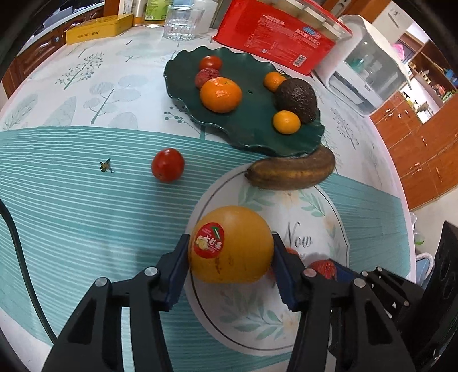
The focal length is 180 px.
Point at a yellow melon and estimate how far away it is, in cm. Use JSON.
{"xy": [231, 243], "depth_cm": 8.8}
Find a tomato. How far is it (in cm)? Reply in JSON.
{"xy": [167, 166], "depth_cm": 12.7}
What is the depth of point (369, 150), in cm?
34.5
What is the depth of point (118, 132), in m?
0.144
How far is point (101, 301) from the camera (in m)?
0.050
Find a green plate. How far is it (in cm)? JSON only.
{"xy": [248, 128], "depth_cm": 19.2}
